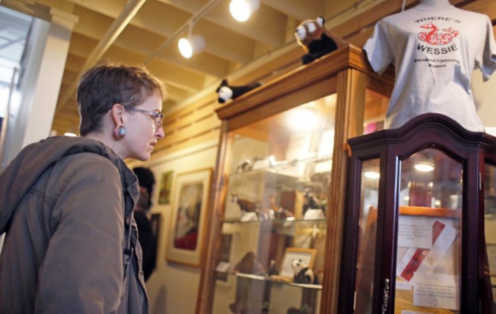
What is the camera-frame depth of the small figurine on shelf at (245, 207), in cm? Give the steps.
Edge pixels: (232, 194), (258, 218)
Actual span across the line of sight ≈ 22.5 cm
Apparent span = √((258 − 232)² + (218 − 194)²) = 35 px
Focal length ≈ 460 px
Distance from the camera = focal length × actual span / apparent span = 460 × 22.5 / 35 = 295.7 cm
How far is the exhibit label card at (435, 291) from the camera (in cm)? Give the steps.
Edge pixels: (412, 291), (458, 291)
Actual span across the line of sight ≈ 16.7 cm
Apparent span = 458 − 412 = 46 px
Distance from the camera = focal length × actual span / apparent span = 460 × 16.7 / 46 = 167.0 cm
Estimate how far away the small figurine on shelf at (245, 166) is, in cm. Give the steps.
Edge pixels: (237, 166), (252, 166)
Actual span across the line of sight ≈ 10.2 cm
Apparent span = 252 − 237 = 15 px
Distance from the camera = focal length × actual span / apparent span = 460 × 10.2 / 15 = 312.8 cm
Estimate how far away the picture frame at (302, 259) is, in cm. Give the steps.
Edge pixels: (281, 263), (313, 263)
Actual span across the line of sight ≈ 17.9 cm
Apparent span = 313 − 281 = 32 px
Distance from the camera = focal length × actual span / apparent span = 460 × 17.9 / 32 = 257.3 cm
